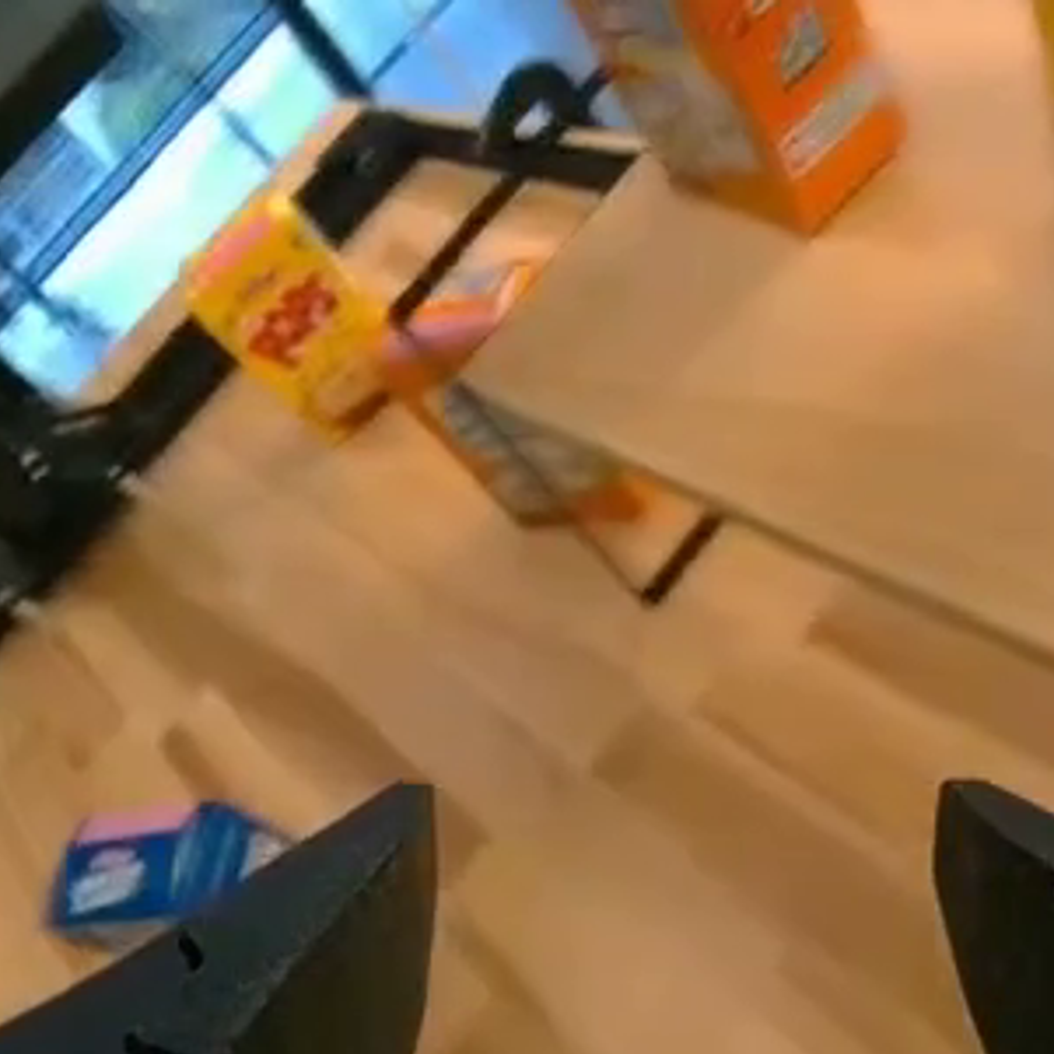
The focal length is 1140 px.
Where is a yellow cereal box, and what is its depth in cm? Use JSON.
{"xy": [278, 299], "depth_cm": 61.3}
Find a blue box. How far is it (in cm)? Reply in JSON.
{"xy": [155, 863], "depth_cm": 37.2}
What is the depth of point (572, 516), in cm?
53.8
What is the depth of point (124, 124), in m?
3.392
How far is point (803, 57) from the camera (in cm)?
29.4
